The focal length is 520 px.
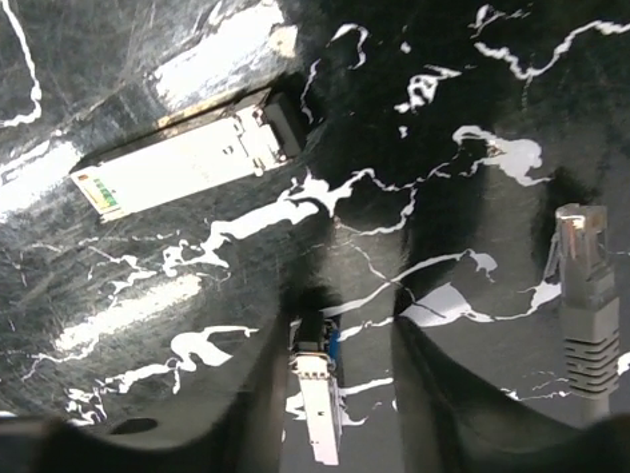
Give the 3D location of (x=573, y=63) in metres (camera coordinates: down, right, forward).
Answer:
(-0.034, 0.051, 0.100)

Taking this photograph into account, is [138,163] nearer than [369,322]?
Yes

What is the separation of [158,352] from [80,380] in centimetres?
3.8

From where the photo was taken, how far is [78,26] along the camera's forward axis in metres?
0.111

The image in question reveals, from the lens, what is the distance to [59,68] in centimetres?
11.8

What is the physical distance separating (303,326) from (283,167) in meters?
0.047

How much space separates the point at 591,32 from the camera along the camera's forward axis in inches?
3.81

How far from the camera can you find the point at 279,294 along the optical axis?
149mm

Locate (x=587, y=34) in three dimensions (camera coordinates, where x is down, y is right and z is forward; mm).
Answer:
(-38, 52, 97)

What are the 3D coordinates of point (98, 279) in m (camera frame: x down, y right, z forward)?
(0.013, -0.063, 0.155)

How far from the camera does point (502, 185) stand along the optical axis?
11.8cm

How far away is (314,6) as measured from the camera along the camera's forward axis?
0.102 meters

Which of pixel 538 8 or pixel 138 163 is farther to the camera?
pixel 138 163

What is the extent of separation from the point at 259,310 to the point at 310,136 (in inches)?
2.29

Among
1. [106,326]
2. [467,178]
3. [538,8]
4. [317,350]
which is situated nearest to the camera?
[538,8]

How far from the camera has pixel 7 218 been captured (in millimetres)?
146

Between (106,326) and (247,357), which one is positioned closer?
(247,357)

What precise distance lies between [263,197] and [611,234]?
0.278ft

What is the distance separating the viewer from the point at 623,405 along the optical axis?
0.156 metres

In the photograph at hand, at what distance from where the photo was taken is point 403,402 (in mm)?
122

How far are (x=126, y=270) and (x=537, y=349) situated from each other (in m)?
0.120

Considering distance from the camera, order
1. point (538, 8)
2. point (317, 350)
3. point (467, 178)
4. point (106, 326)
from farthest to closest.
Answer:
1. point (106, 326)
2. point (317, 350)
3. point (467, 178)
4. point (538, 8)

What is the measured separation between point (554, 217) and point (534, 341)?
4.3 centimetres
